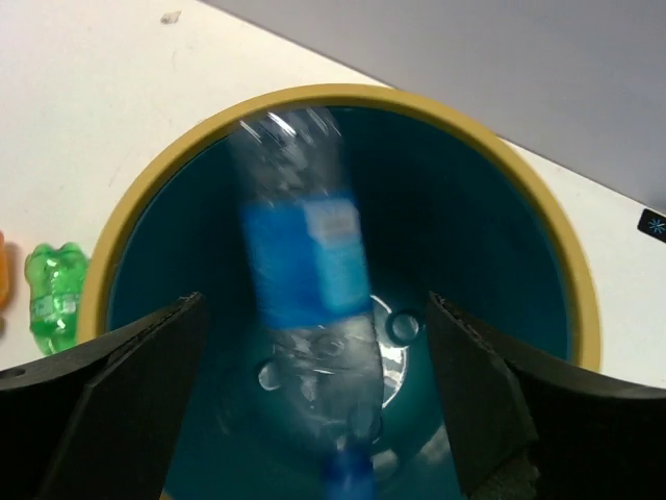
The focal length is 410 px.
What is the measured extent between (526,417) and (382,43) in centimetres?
53.3

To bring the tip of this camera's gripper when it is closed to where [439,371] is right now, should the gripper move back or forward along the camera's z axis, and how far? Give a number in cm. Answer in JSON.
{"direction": "back", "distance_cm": 2.0}

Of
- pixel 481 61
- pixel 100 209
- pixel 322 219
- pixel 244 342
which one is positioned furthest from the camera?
pixel 100 209

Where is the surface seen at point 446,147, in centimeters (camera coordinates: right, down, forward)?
(6.7, -6.5, 24.1)

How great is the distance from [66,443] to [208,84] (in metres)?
0.587

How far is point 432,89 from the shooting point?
534 millimetres

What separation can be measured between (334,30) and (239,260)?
14.93 inches

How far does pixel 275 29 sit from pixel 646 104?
18.82 inches

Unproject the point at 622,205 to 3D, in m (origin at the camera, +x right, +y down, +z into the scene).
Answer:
(0.361, -0.063, 0.503)

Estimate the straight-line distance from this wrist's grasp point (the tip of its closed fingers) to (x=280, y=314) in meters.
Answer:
0.062

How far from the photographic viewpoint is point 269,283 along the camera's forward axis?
0.207 m

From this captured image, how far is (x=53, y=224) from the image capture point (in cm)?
51.1

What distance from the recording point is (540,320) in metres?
0.222

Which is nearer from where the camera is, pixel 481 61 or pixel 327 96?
pixel 327 96

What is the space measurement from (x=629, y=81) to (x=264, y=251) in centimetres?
41.1

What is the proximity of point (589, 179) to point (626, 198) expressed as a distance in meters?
0.049

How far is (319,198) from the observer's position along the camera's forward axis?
205 millimetres

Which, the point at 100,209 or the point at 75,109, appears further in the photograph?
the point at 75,109

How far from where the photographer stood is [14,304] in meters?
0.479

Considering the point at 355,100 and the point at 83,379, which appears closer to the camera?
the point at 83,379

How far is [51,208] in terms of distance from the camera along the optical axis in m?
0.518

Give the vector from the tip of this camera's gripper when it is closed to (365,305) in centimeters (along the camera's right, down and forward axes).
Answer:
(2.4, 1.0, 6.8)

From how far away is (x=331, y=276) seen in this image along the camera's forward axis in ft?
0.677

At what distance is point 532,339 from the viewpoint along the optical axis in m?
0.228

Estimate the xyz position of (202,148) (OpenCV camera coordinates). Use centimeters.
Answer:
(-7.3, -6.0, 22.8)

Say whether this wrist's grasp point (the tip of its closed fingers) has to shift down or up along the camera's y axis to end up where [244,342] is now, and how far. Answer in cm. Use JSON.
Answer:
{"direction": "down", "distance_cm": 6.5}

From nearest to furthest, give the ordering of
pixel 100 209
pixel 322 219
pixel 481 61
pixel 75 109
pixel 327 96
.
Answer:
pixel 322 219 → pixel 327 96 → pixel 481 61 → pixel 100 209 → pixel 75 109
